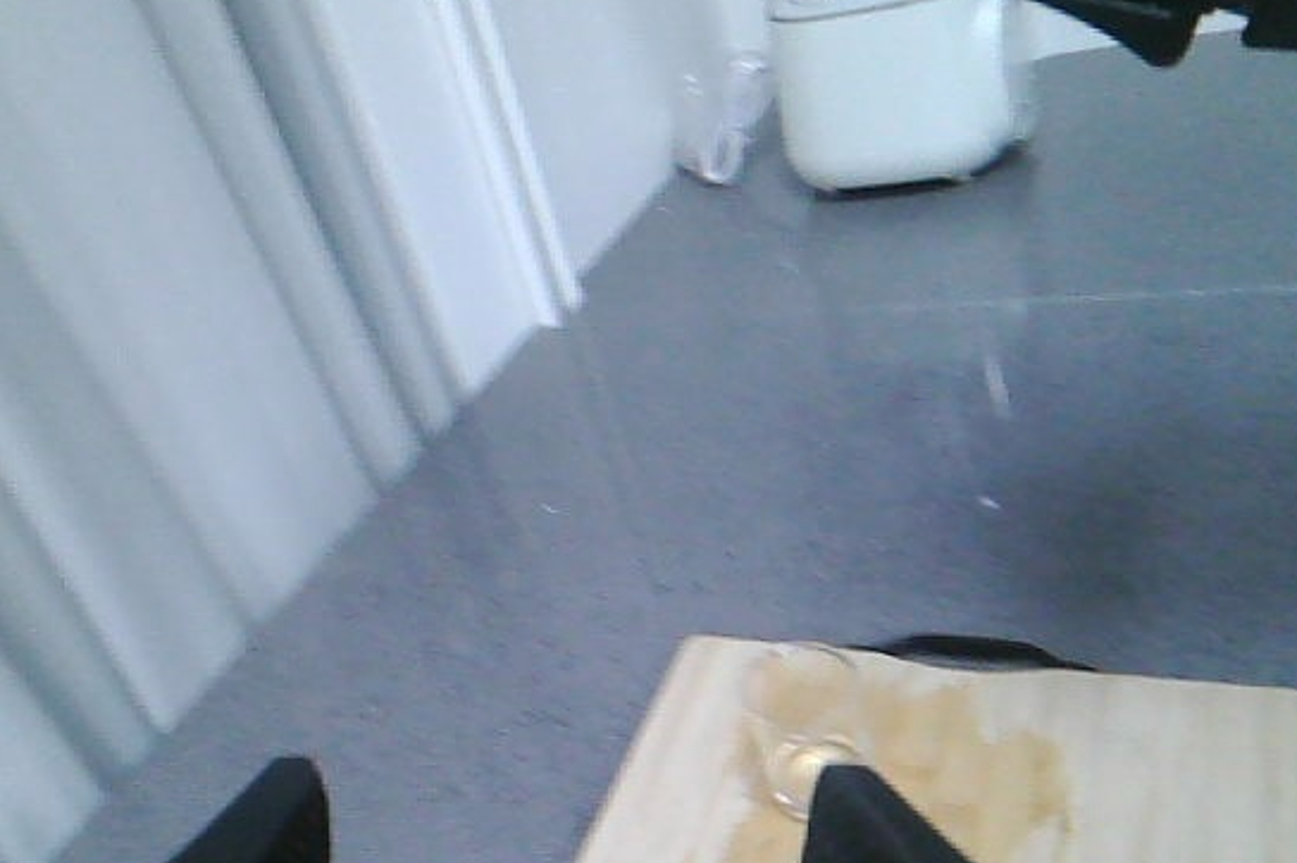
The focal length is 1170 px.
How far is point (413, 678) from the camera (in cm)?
67.8
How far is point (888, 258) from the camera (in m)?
0.970
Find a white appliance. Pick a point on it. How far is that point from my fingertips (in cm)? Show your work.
Where the fingertips would meet: pixel (567, 841), depth ≈ 11.6 cm
White appliance: pixel (900, 77), depth ≈ 101.3 cm
Ahead = object depth - fingertip depth = 101.3 - 11.6 = 89.7 cm
Right of the fingertips ≈ 28.1 cm
Down from the fingertips ≈ -40.1 cm
Total distance = √(ahead² + right² + down²) = √(89.7² + 28.1² + (-40.1)²) = 102.2 cm
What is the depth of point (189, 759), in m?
0.675
